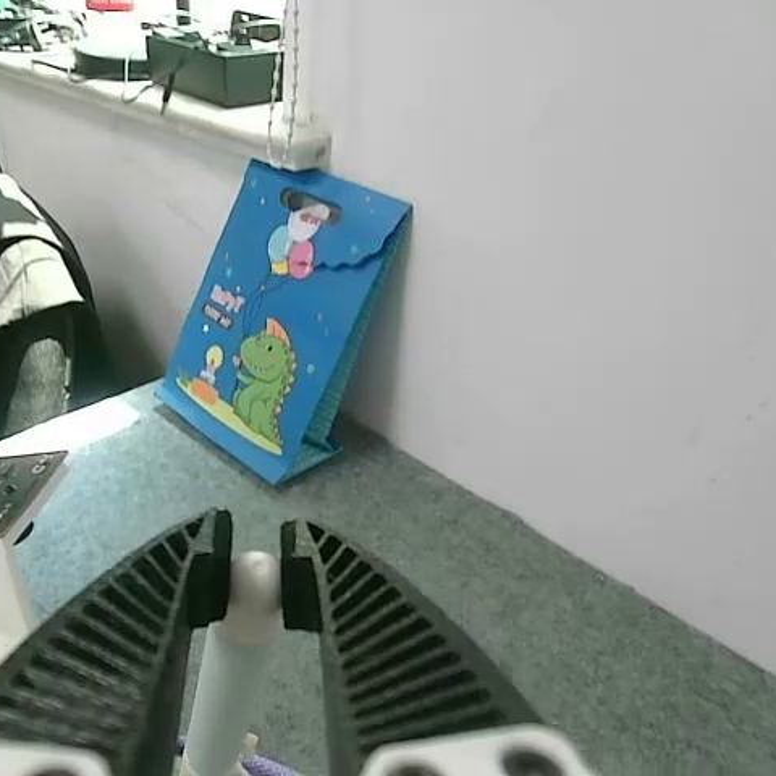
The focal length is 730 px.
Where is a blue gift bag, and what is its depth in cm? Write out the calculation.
Location: (272, 332)
Endpoints: (234, 456), (339, 178)
Apparent size = √((339 - 234)² + (456 - 178)²) = 297 px
True size ≈ 26.5 cm
Depth = focal length × true size / apparent size = 730 × 26.5 / 297 = 65.1 cm
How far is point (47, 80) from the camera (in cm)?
95.4
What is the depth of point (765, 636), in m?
0.49
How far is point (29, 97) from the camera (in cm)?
106.1
